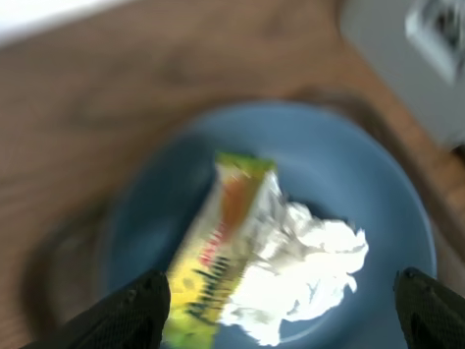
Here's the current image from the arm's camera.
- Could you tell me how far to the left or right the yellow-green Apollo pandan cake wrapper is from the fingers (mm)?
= left: 42
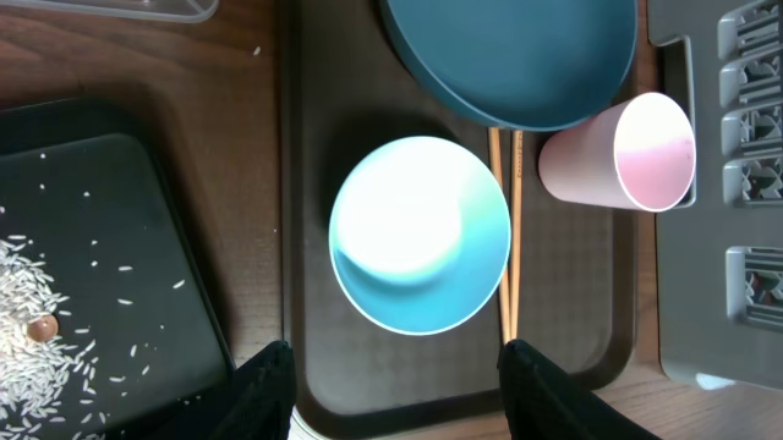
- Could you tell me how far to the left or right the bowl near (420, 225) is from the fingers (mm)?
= right: 19
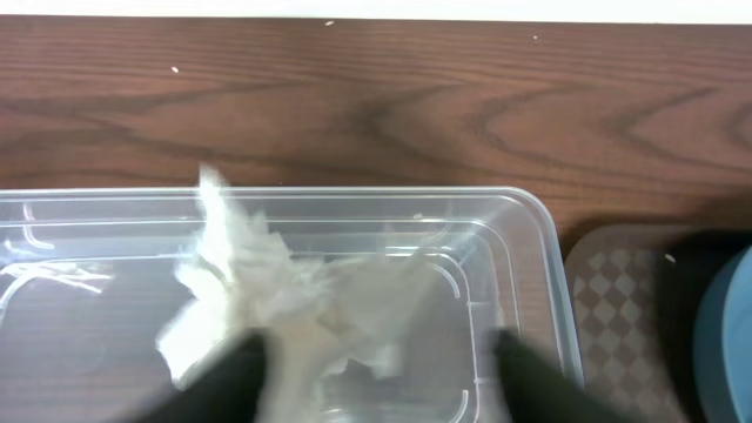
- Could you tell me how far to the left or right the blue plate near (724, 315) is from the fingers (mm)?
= right: 182
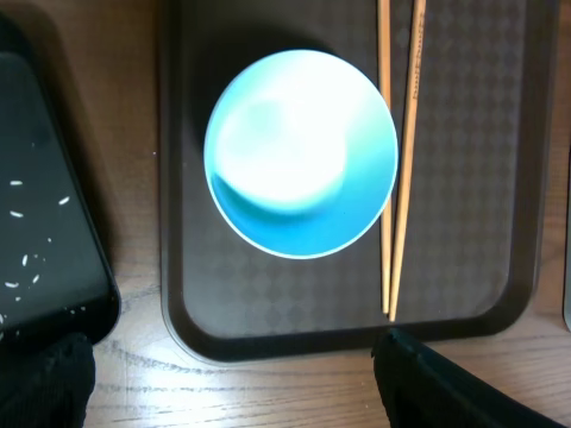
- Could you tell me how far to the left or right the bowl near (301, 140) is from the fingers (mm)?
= right: 49
